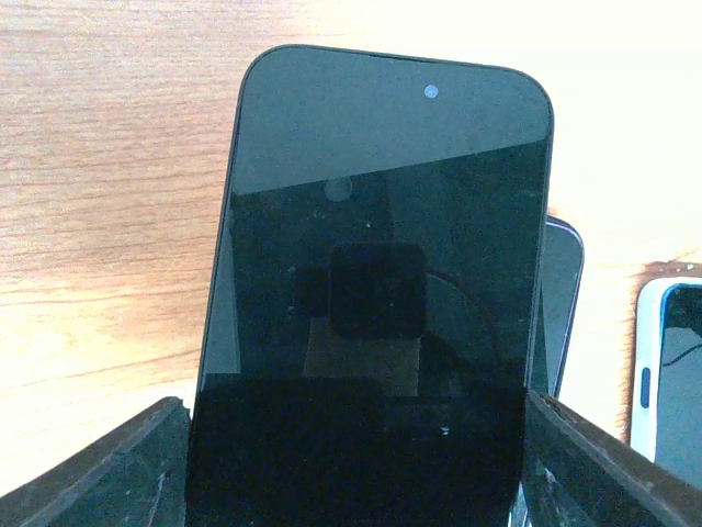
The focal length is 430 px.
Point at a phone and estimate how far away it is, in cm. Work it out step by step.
Position in the image: (371, 328)
Edges: (212, 280), (536, 317)
Size in pixels = sqrt((536 - 212)^2 + (317 - 280)^2) = 326 px
Physical size: about 7.0 cm
Distance from the camera = focal length * physical size / size in pixels = 430 * 7.0 / 326 = 9.2 cm
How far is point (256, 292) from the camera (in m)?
0.091
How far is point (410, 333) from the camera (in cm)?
9.0
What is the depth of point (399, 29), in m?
0.179
